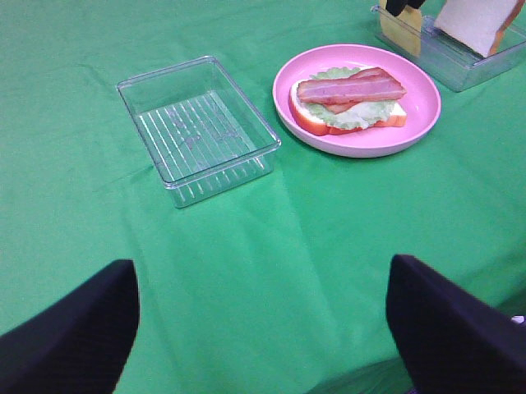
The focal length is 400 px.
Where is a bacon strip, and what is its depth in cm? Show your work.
Pixel: (373, 84)
Opposite edges: (297, 90), (399, 82)
Size in pixels = √((399 − 297)² + (90 − 82)²) = 102 px
Physical size ≈ 13.1 cm
Distance from the camera = focal length × physical size / size in pixels = 400 × 13.1 / 102 = 51.4 cm
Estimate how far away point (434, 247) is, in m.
0.408
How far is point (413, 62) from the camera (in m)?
0.613
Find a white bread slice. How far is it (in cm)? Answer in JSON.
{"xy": [475, 22], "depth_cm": 60.9}
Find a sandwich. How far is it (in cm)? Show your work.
Pixel: (343, 100)
Opposite edges: (289, 104), (402, 96)
Size in pixels = √((402 − 289)² + (104 − 96)²) = 113 px
Physical size ≈ 14.1 cm
Distance from the camera = focal length × physical size / size in pixels = 400 × 14.1 / 113 = 49.9 cm
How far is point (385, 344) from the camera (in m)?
0.348
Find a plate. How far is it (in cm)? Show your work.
Pixel: (421, 102)
Opposite edges: (274, 100), (440, 100)
Size in pixels = 440 − 274 = 166 px
Physical size ≈ 20.8 cm
Distance from the camera = focal length × physical size / size in pixels = 400 × 20.8 / 166 = 50.1 cm
